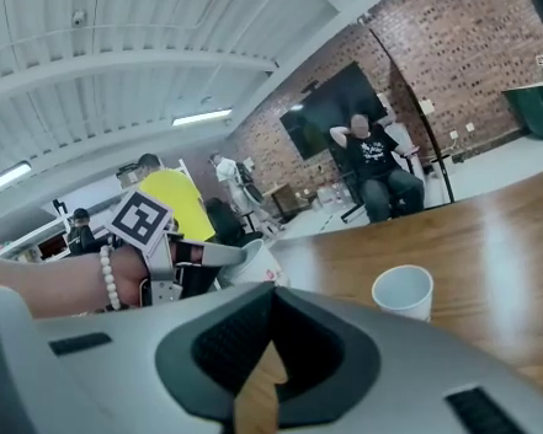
Question: Guess how far the spot at (357, 80) is from the lens. Measure in feet. Roughly is fine. Tell me briefly.
Answer: Somewhere near 5 feet.

Question: Tell me which of the spot at (353, 133) and the spot at (120, 132) is more distant from the lens. Answer in a sentence.
Answer: The spot at (120, 132) is deeper.

Question: The spot at (361, 237) is less than 4 feet from camera, true?
Answer: yes

Question: delta depth the spot at (139, 142) vs the spot at (352, 137) in feet? Roughly is fine. Tell me briefly.
Answer: 4 feet more distance.

Question: what's the real distance the spot at (139, 142) to the spot at (352, 137)
Measure in feet. Roughly is fine. Answer in a sentence.
Answer: The distance is about 12 feet.

Question: Can you measure the spot at (357, 80) to the spot at (120, 132) in feet? Roughly is fine. Tell me briefly.
Answer: Estimated: 12 feet.

Question: How far is the spot at (353, 285) located from the spot at (353, 133) in feet? Roughly is fine. Tell me briefly.
Answer: Approximately 5 feet.

